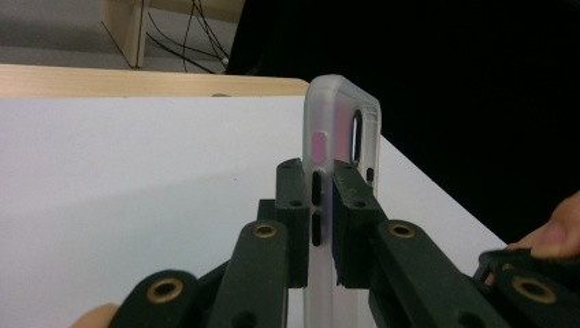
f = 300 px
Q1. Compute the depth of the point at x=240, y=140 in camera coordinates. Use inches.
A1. 14.8 inches

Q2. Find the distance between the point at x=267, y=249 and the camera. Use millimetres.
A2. 65 millimetres

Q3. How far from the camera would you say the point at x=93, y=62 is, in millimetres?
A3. 1510 millimetres

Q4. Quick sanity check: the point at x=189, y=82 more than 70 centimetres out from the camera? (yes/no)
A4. no

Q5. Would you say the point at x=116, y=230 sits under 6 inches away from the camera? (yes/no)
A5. no

